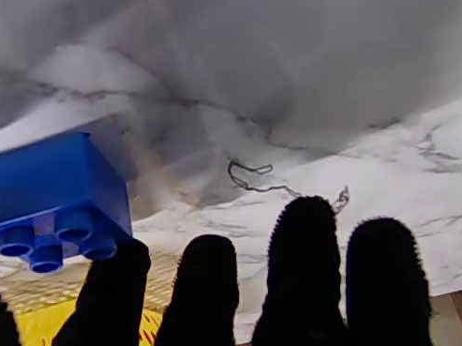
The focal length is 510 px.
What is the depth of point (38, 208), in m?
0.12
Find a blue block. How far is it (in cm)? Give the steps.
Location: (52, 195)
Edges: (36, 141), (73, 257)
Span in pixels = √((73 − 36)² + (257 − 141)²) = 122 px
Physical span ≈ 3.1 cm
Distance = focal length × physical span / span in pixels = 510 × 3.1 / 122 = 13.0 cm
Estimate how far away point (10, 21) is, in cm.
9.3
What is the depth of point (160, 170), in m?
0.15
